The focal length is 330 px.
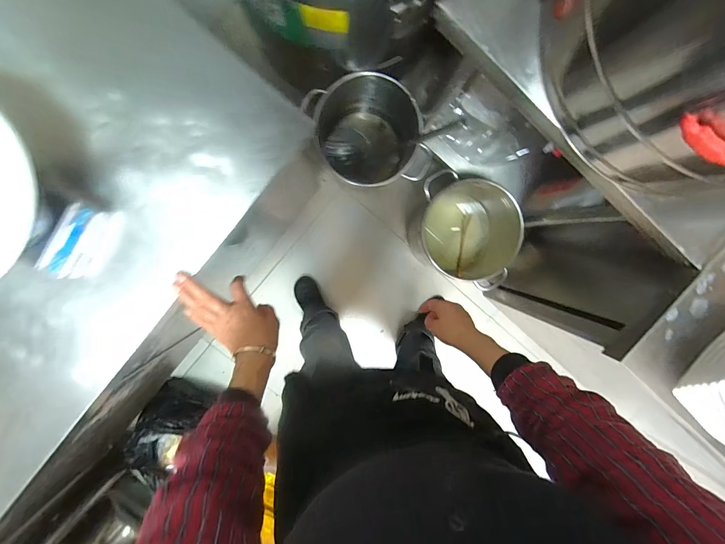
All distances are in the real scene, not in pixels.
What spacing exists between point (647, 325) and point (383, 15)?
857 millimetres

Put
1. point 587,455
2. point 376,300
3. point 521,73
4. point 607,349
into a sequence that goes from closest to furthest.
1. point 587,455
2. point 521,73
3. point 607,349
4. point 376,300

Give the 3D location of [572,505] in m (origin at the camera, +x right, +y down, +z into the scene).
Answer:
(0.189, 0.210, 0.295)

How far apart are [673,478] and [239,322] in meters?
0.49

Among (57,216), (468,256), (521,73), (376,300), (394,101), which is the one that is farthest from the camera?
(376,300)

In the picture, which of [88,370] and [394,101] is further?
[394,101]

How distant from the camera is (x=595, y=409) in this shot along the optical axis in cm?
33.3

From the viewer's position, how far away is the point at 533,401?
14.81 inches

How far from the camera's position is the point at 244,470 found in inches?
13.10

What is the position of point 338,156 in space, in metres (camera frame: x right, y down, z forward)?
(-0.084, -0.406, 1.150)

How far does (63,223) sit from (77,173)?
81mm

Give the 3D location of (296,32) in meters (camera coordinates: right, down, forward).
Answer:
(-0.149, -0.540, 0.742)

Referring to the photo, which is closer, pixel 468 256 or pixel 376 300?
pixel 468 256

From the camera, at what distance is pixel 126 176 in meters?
0.45

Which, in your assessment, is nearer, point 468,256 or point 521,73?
point 521,73

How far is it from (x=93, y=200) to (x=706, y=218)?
36.86 inches

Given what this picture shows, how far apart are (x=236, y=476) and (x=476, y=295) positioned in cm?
121.0

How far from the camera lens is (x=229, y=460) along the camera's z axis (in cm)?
32.9

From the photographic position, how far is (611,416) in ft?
1.07

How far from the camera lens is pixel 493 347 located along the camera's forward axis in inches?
19.90

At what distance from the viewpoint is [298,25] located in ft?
2.35

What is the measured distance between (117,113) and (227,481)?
48.3 centimetres

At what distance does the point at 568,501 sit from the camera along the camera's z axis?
0.30 m
